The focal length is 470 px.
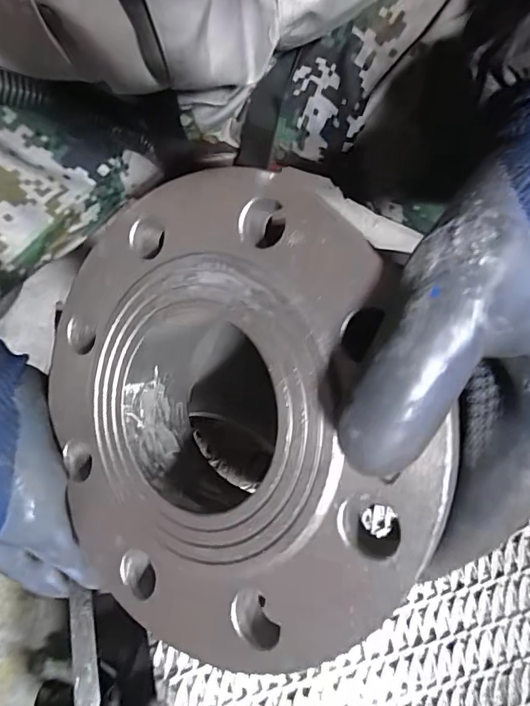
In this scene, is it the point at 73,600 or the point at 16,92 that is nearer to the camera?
the point at 73,600

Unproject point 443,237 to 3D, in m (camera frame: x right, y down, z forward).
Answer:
(0.050, -0.033, 0.129)

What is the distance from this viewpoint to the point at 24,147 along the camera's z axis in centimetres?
33.1

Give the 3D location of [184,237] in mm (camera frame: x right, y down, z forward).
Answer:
(-34, -50, 197)

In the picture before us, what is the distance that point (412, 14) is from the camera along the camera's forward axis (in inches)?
10.86

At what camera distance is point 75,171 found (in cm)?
36.4

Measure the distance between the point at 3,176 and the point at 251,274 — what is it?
244 millimetres

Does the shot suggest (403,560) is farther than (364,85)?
No

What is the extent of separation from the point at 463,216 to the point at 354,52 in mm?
246

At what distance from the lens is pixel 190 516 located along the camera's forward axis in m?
0.20

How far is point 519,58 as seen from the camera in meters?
0.16

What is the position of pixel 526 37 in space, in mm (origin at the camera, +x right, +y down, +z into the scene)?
(95, -114, 159)

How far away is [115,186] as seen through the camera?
39.2 centimetres

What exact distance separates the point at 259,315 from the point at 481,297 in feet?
0.26

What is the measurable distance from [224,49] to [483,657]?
47.4cm

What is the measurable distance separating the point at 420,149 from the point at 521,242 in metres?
0.23

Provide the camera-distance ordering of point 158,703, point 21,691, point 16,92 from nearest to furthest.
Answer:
1. point 16,92
2. point 158,703
3. point 21,691

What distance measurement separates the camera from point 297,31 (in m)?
0.24

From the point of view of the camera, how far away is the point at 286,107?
0.36m

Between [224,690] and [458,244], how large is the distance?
15.82 inches

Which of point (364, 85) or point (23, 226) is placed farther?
point (23, 226)

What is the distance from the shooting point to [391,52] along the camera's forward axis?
0.29 metres

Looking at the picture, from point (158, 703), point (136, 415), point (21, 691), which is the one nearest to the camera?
point (136, 415)
